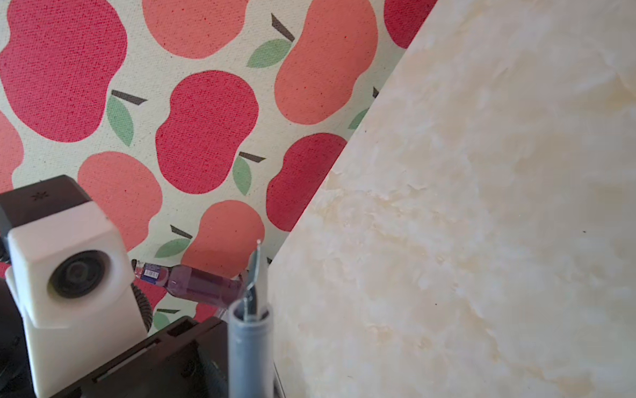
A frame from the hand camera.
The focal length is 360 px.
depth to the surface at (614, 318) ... 279 millimeters
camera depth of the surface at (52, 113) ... 426 millimeters
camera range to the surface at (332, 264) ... 498 millimeters
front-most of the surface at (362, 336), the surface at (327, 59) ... the surface at (362, 336)
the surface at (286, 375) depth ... 490 millimeters
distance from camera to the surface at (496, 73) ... 416 millimeters
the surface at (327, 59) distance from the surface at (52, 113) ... 394 millimeters
